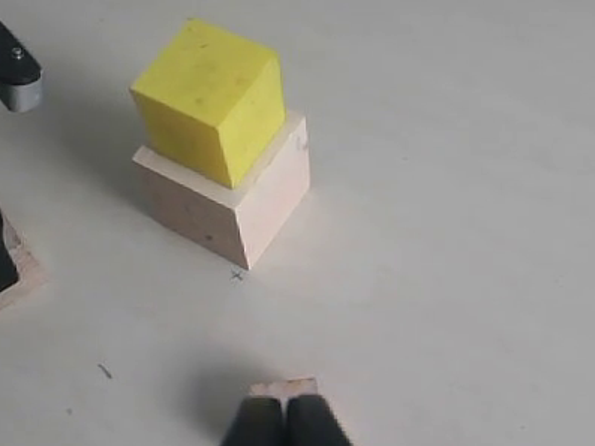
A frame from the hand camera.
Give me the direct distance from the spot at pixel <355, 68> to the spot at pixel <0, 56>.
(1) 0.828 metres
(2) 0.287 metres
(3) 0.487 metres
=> 2
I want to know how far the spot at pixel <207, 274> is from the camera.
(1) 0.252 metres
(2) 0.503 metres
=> 2
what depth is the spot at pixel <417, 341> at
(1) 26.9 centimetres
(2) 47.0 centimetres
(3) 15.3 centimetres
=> 2
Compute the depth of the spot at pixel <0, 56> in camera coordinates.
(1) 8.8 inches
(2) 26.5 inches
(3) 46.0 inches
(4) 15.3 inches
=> 4
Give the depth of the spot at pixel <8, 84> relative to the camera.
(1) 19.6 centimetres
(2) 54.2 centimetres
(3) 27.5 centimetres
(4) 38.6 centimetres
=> 4
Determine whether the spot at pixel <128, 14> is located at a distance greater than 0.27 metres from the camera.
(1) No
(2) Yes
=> 2
